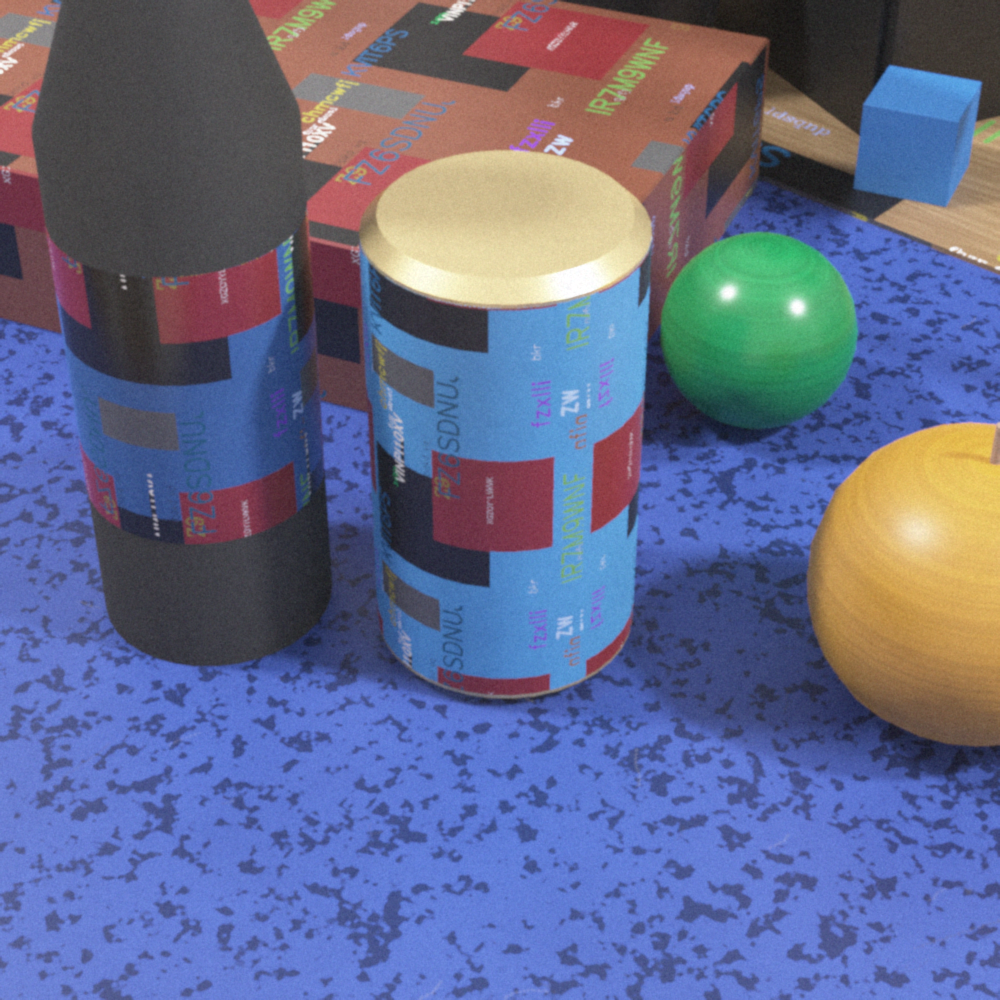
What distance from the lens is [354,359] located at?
591mm

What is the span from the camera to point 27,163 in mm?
608

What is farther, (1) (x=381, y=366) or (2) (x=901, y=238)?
(2) (x=901, y=238)

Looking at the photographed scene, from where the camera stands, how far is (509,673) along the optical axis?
0.49 metres

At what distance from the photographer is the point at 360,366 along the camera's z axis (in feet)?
1.94

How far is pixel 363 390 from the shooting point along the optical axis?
597 mm

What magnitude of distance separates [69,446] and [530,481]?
0.19 m

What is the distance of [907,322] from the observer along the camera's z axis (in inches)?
25.25

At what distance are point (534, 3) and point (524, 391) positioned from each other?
29.8cm

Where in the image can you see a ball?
(758,330)

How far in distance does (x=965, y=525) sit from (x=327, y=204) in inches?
8.93

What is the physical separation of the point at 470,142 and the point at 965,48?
21.3 centimetres

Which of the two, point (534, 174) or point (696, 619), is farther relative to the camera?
point (696, 619)

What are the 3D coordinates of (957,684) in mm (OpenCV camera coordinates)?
(102, 41, 451)

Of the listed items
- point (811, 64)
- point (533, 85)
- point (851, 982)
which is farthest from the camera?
point (811, 64)

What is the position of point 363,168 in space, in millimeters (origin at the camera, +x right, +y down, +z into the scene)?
(-41, -100, 605)

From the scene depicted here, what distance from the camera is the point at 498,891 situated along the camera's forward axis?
1.487 feet

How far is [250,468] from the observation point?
1.574 ft
